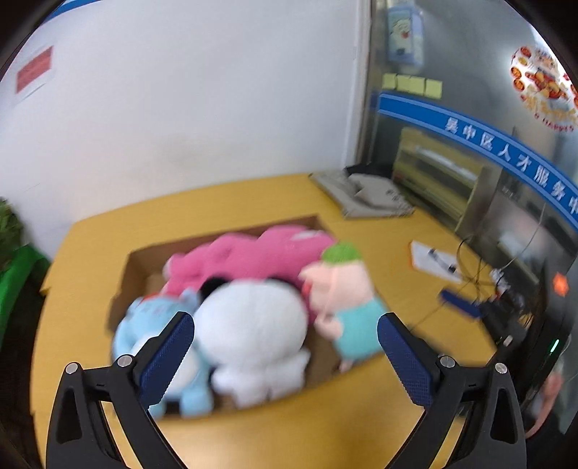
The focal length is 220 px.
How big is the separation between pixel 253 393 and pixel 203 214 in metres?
0.59

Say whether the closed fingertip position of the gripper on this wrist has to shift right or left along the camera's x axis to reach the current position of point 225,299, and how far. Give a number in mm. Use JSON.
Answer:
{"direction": "left", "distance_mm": 79}

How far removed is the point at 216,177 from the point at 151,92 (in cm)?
45.7

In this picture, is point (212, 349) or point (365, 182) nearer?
point (212, 349)

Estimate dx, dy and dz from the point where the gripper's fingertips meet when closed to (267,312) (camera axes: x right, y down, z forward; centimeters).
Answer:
(-2.4, 4.5, 13.9)

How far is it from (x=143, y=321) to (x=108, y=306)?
23.7 cm

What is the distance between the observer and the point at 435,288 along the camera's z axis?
1.550ft

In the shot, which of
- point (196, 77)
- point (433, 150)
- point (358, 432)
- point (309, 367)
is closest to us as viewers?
point (358, 432)

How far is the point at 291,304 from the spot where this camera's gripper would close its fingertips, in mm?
169

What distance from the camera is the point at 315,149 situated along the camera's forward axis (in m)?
0.93

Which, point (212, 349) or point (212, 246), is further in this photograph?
point (212, 246)

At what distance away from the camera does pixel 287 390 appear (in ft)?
0.89

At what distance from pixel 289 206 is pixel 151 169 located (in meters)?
0.57

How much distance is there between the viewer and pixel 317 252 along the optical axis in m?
0.40

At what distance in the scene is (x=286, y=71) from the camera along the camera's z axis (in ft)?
2.15

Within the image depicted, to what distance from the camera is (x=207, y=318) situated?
0.847 feet

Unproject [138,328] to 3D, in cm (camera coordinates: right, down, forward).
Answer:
(-22.8, 12.2, 26.6)

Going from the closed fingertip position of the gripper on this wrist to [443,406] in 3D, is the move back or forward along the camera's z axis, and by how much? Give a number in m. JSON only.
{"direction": "back", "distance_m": 0.085}

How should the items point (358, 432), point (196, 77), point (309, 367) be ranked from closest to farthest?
point (358, 432), point (309, 367), point (196, 77)

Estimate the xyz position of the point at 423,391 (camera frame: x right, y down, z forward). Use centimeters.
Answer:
(5.4, 5.7, 6.1)

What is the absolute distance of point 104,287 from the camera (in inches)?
16.59

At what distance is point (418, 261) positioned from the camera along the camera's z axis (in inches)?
21.56

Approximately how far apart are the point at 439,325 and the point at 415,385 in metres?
0.44

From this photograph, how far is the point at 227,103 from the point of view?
67.2 centimetres

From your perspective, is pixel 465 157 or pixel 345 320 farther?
pixel 465 157

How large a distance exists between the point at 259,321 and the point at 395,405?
274mm

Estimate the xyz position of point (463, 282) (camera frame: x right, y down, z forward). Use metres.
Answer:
(0.513, 0.096, 0.488)
